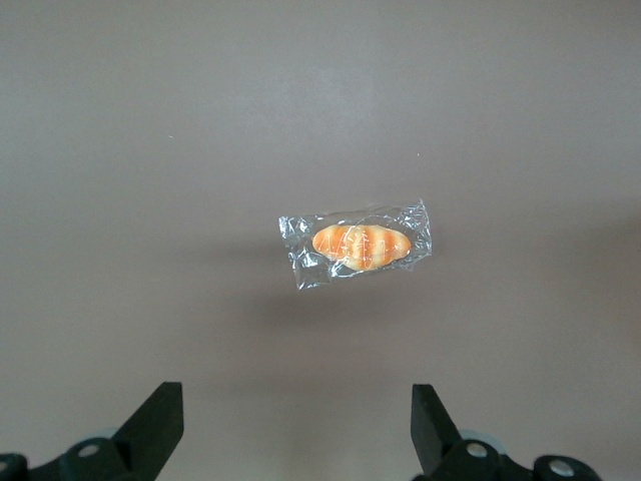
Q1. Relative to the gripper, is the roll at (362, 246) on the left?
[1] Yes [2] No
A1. [2] No

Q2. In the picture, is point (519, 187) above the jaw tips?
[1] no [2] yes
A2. [2] yes

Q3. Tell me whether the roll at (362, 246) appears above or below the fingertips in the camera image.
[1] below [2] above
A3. [2] above

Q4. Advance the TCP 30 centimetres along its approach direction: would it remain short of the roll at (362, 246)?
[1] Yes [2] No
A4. [1] Yes

